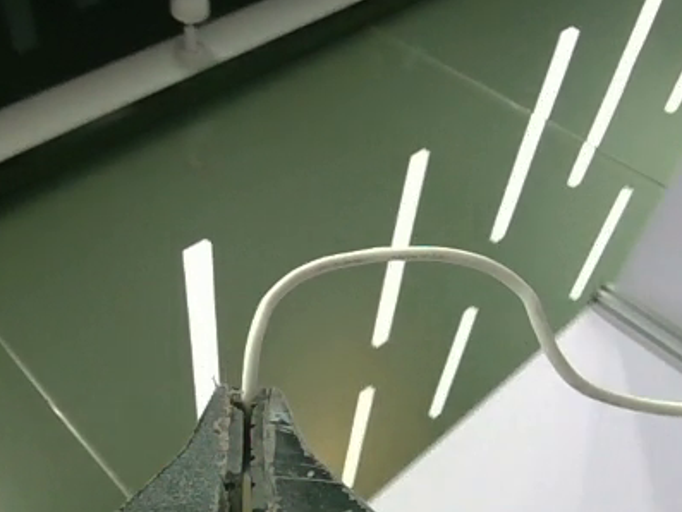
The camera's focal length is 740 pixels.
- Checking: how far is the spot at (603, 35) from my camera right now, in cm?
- 209.9 centimetres
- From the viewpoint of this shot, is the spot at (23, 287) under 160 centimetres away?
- yes
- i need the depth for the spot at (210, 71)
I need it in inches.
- 70.9 inches
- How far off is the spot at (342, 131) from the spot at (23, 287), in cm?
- 79.1 centimetres
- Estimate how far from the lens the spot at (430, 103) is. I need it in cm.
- 182.5 centimetres
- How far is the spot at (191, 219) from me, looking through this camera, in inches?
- 58.4 inches
